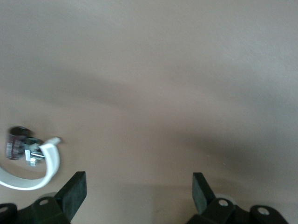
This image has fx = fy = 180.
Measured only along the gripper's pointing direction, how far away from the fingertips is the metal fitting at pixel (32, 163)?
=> 19.1 centimeters
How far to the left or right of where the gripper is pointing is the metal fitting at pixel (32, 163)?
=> 22.8 centimeters left
